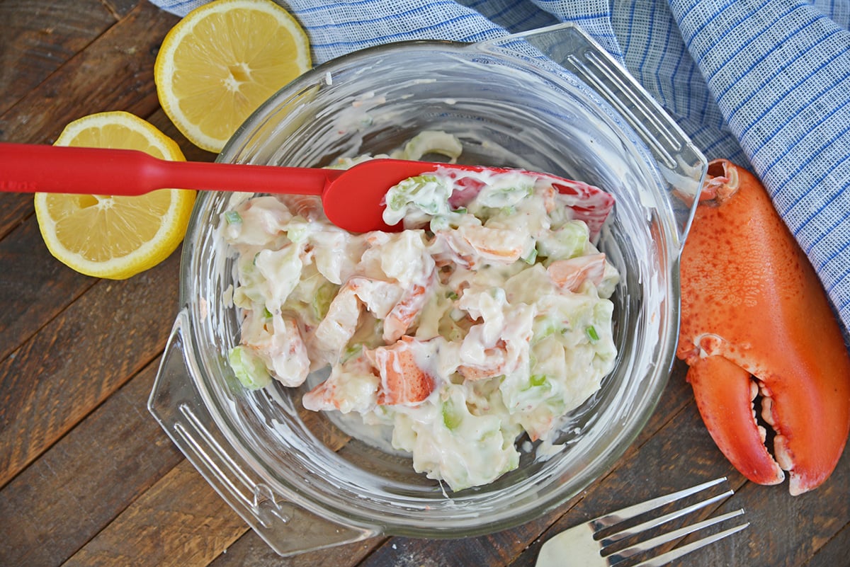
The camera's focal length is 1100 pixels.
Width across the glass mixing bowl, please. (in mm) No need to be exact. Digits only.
185
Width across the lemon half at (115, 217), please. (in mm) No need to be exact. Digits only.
61
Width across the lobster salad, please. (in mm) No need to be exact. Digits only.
133
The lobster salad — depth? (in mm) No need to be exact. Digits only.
390
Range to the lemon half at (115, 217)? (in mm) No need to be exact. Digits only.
438
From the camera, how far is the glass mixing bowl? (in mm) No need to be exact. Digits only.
435
